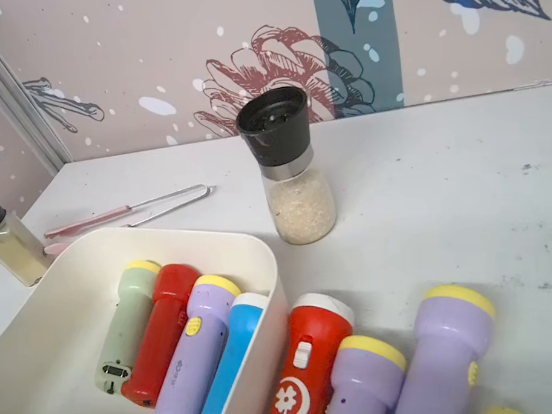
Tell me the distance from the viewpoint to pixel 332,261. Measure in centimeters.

Approximately 39.0 centimeters

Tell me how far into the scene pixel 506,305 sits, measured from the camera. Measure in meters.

Approximately 0.313 meters

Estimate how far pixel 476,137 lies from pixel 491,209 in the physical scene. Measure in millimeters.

Approximately 100 millimeters

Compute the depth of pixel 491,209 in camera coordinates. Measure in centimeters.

Approximately 38.0 centimeters

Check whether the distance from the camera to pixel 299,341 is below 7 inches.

No

